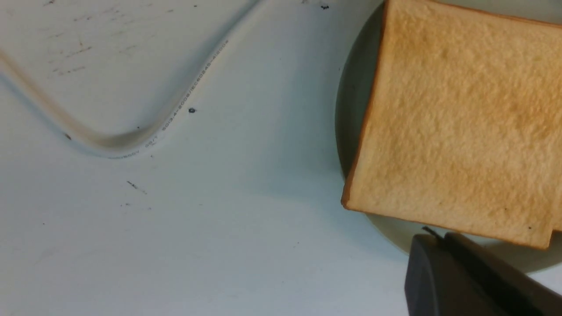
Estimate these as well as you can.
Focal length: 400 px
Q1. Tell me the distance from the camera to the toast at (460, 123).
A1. The photo places the toast at (460, 123) at a depth of 20.0 centimetres.

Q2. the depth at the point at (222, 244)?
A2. From the lens, the point at (222, 244) is about 25.2 centimetres away.

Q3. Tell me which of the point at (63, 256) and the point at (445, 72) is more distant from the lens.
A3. Of the point at (63, 256) and the point at (445, 72), the one sitting further away is the point at (63, 256).

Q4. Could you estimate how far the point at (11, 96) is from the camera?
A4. The distance between the lens and the point at (11, 96) is 23.1 centimetres.

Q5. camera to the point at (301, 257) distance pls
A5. From the viewpoint of this photo, the point at (301, 257) is 25.2 centimetres away.

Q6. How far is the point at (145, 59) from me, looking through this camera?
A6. The distance from the camera to the point at (145, 59) comes out to 22.5 centimetres.

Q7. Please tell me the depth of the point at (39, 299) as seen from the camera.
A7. The point at (39, 299) sits 24.7 centimetres from the camera.

